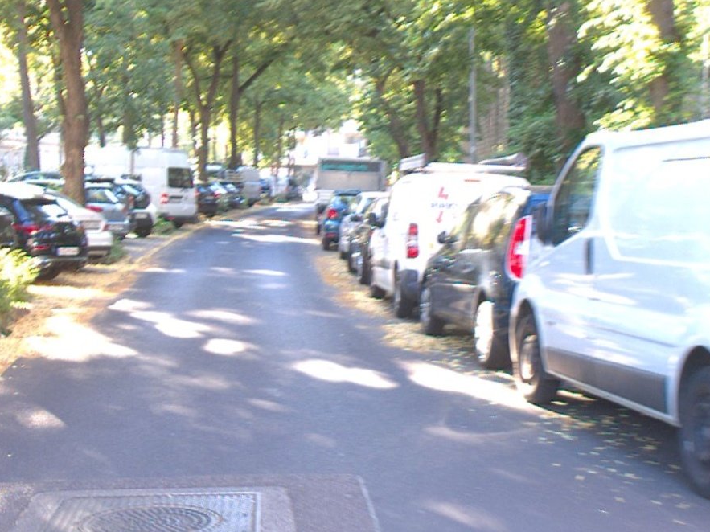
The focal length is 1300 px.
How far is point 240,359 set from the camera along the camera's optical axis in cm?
1234

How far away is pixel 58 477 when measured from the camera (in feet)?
24.4

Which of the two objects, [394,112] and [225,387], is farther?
[394,112]

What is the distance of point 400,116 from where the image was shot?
56.5 meters

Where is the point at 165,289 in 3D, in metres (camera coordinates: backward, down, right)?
(-20.97, 0.36, -3.06)

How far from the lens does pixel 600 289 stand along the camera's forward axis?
28.0 ft

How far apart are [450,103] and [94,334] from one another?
35021 millimetres

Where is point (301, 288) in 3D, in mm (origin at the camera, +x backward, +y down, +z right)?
(-21078, 345, -858)

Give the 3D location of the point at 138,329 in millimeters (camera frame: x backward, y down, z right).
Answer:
(-15077, 692, -2502)

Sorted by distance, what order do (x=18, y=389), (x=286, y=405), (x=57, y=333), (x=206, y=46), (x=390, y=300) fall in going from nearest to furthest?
(x=286, y=405)
(x=18, y=389)
(x=57, y=333)
(x=390, y=300)
(x=206, y=46)

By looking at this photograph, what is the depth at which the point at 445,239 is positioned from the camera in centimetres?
1370

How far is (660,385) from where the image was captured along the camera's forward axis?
747cm

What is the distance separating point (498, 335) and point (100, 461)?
478 centimetres

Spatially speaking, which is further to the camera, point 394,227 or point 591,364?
point 394,227

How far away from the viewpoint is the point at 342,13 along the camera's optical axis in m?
42.7

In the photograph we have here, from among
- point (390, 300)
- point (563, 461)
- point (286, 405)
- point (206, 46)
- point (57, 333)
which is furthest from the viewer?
point (206, 46)

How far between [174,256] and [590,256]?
22275mm

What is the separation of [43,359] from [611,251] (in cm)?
618

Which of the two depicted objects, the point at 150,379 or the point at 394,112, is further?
the point at 394,112

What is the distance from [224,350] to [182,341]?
0.97 meters

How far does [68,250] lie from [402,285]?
6.29 meters

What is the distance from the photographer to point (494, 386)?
1098 cm

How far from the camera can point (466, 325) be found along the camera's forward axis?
14.0 m
